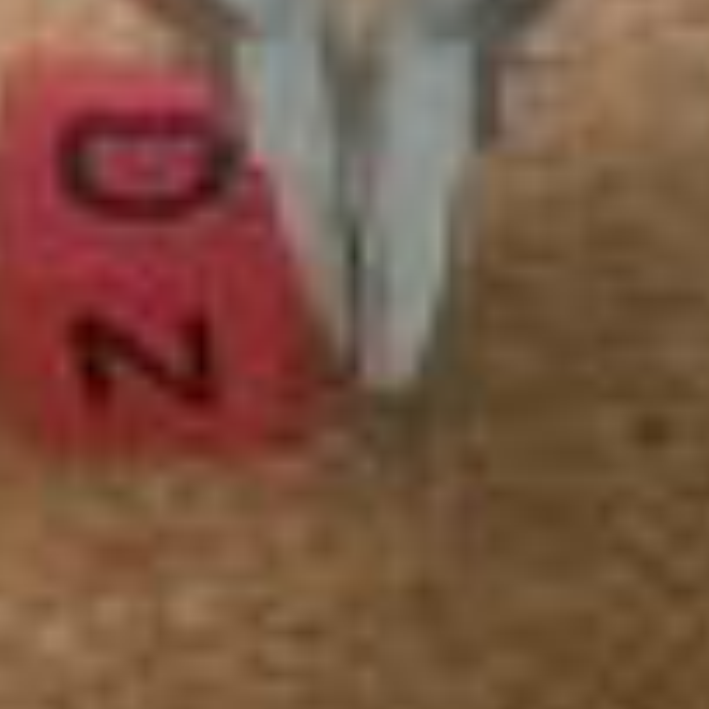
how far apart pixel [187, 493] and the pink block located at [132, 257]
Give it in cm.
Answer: Best guess: 3.2 cm.
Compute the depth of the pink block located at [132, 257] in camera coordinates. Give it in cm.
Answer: 17.5 cm, roughly.
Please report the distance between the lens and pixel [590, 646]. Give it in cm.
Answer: Around 17.8 cm.
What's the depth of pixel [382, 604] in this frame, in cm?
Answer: Pixel [382, 604] sits about 18.0 cm away.
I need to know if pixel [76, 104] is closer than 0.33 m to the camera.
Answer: yep
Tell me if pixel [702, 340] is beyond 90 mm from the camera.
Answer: yep
